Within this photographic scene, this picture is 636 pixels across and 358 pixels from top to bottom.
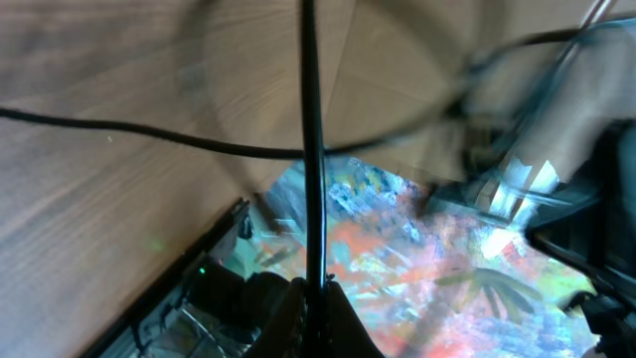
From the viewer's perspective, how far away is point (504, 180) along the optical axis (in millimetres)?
780

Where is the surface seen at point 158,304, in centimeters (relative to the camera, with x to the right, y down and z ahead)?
(-19.2, 15.0, 38.3)

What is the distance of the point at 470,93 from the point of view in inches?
27.76

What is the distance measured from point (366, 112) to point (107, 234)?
66.0cm

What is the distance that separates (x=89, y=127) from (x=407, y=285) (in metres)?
1.084

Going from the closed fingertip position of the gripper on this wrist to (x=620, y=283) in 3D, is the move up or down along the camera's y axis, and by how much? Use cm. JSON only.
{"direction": "down", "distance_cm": 2.2}

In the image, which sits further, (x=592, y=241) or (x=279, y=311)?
(x=592, y=241)

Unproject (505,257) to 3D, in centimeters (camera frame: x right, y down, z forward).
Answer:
(52.4, 21.8, 90.3)

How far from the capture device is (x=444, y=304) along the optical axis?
43.16 inches

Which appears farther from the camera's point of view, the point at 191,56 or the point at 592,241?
the point at 191,56

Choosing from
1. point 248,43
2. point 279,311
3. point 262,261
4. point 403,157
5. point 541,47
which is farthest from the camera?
point 262,261

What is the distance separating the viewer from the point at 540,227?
0.710ft

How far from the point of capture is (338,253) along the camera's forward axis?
117.2 cm

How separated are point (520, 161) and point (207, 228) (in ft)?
2.276

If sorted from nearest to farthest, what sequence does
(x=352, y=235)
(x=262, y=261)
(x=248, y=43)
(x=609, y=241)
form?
(x=609, y=241), (x=248, y=43), (x=352, y=235), (x=262, y=261)

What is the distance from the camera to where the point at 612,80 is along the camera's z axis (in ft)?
1.963

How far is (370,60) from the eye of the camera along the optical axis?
2.477 feet

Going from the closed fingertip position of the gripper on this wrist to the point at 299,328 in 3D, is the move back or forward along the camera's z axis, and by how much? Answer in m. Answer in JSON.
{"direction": "back", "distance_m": 0.029}

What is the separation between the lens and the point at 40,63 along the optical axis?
186mm

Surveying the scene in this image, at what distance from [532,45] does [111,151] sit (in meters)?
0.720

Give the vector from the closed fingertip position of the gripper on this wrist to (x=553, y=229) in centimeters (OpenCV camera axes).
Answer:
(15.4, -0.1, 11.4)

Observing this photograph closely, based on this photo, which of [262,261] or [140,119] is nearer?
[140,119]

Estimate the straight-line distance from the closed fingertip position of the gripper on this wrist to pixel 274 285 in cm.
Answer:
33.6

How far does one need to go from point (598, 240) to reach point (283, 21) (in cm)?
40.9

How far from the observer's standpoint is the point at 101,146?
9.81 inches

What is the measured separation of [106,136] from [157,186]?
0.306 ft

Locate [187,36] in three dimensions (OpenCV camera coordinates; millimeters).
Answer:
(-116, -127, 284)
